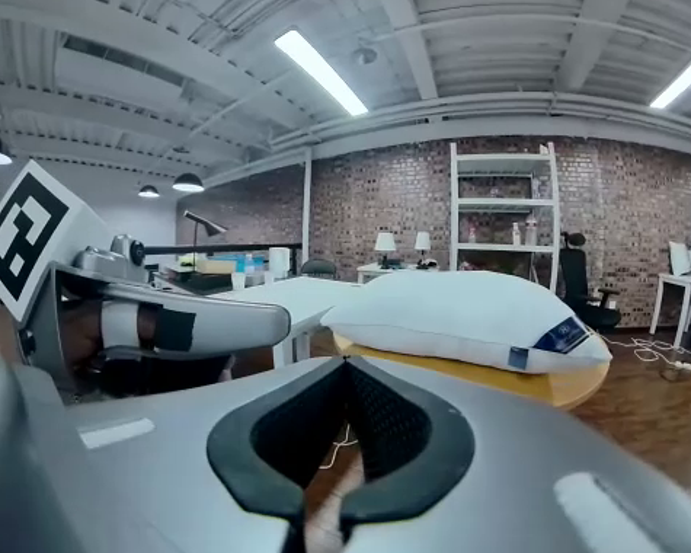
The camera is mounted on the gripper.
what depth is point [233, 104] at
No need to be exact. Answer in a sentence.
By my estimate, point [233, 104] is 1.9 metres from the camera.
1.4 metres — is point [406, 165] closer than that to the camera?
No
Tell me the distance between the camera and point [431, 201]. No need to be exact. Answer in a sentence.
The estimated depth of point [431, 201] from the camera is 2.5 metres.
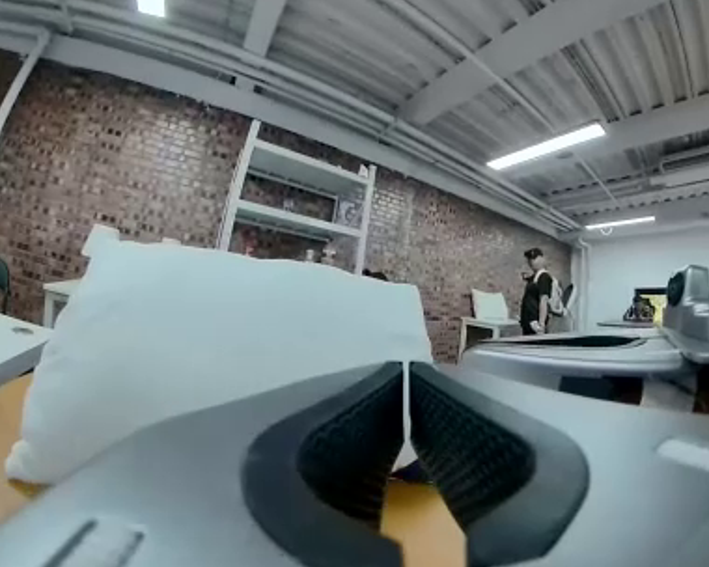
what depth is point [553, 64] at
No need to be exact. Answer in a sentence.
By my estimate, point [553, 64] is 1.5 metres from the camera.
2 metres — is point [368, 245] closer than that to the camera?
No
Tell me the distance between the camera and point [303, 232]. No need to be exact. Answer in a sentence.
The estimated depth of point [303, 232] from the camera is 2.5 metres.
